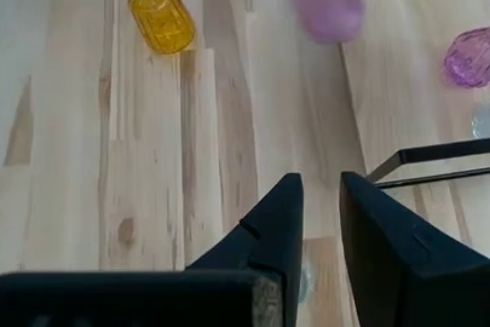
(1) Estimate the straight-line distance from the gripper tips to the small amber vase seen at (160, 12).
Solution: about 389 millimeters
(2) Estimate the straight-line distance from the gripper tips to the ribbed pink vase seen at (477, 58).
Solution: about 348 millimeters
